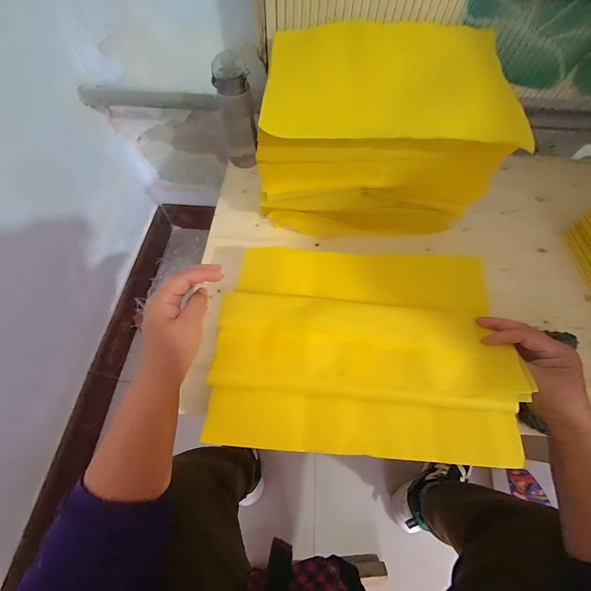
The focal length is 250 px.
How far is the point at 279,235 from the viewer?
19.93 inches

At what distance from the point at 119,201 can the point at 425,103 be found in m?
0.815

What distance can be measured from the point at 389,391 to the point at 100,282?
0.775 meters

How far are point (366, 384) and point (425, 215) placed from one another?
341mm

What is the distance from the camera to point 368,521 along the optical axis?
0.641 meters

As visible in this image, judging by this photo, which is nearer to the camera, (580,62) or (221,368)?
(221,368)

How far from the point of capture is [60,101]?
563 millimetres

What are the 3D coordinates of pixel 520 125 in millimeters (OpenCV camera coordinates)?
(299, -226, 335)

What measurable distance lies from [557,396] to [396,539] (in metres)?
0.598

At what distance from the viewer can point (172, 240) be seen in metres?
1.020

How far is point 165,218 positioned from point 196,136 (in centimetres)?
39.3

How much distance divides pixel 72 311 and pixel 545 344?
905 mm

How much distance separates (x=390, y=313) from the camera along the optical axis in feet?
1.045

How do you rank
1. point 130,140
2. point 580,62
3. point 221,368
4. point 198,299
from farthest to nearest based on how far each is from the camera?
point 130,140 → point 580,62 → point 221,368 → point 198,299

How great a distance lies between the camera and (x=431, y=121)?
32.1 centimetres

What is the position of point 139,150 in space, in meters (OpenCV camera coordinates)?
(-0.478, -0.445, 0.772)

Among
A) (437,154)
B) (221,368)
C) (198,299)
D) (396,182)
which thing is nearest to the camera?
(198,299)

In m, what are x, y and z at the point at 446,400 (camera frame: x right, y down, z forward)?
(0.177, 0.124, 0.297)

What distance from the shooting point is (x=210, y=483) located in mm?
365

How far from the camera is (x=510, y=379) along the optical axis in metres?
0.290

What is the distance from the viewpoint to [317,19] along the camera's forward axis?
0.449 metres

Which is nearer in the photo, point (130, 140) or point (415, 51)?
point (415, 51)

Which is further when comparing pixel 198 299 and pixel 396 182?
pixel 396 182
